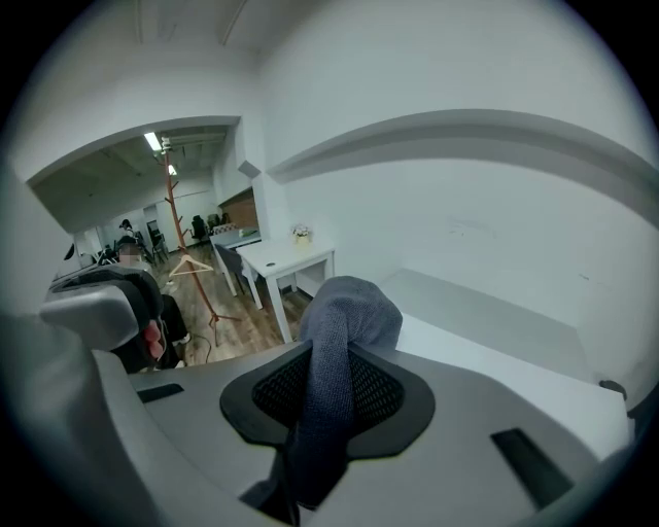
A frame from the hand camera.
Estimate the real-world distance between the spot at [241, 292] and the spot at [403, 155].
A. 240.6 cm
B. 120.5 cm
A
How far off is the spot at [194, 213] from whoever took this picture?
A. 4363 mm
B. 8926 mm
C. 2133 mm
A
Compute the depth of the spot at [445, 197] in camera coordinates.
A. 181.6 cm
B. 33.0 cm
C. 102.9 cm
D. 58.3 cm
D
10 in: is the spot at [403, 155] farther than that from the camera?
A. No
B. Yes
B
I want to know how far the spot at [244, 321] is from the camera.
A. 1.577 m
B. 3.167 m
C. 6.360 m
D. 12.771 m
A
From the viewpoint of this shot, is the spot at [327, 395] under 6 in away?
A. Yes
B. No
A
